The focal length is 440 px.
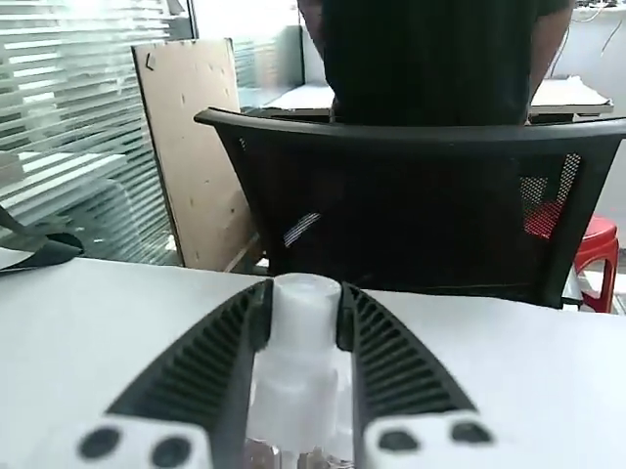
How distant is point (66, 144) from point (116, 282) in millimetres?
439

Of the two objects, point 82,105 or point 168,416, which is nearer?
point 168,416

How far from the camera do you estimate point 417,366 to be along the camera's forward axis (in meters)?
0.10

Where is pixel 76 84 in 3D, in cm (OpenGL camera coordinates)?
(-48.0, 29.5, -86.7)

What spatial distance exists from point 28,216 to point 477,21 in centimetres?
78.5

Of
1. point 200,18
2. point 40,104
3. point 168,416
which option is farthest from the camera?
point 200,18

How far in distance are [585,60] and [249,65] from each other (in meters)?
1.06

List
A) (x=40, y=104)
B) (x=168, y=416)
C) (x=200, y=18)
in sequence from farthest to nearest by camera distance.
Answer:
1. (x=200, y=18)
2. (x=40, y=104)
3. (x=168, y=416)

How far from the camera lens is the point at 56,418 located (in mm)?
375

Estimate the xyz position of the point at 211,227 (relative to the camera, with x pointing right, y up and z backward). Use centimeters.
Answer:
(-28.4, 2.0, -114.1)

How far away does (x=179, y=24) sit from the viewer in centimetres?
110.9

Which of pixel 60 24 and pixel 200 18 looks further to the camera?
pixel 200 18

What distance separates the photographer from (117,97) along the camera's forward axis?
956 millimetres

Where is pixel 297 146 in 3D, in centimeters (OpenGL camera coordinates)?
(-2.8, 10.4, -51.6)

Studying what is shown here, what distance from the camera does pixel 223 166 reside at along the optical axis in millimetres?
1163

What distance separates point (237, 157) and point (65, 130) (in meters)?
0.48

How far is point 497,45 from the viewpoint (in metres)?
0.50

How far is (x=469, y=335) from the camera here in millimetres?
431

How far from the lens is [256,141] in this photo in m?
0.54

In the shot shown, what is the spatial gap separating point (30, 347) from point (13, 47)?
0.57 meters

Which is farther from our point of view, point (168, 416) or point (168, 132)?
point (168, 132)

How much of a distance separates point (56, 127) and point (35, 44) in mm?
147

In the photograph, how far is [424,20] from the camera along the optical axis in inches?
19.73
